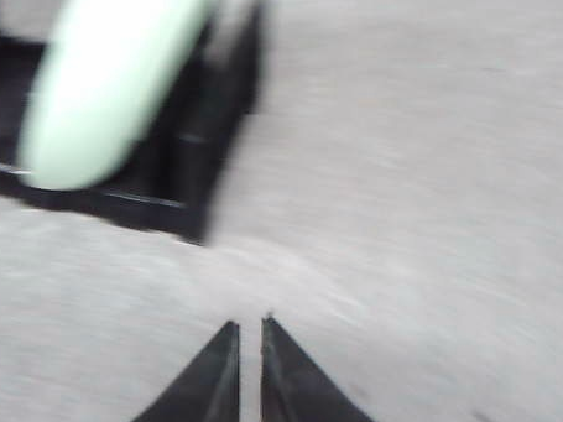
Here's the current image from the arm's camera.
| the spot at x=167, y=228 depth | 28.8cm |
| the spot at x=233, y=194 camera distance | 31.1cm |
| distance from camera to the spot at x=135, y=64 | 18.4cm |
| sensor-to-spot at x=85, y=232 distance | 28.8cm |
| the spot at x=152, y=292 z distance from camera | 27.0cm |
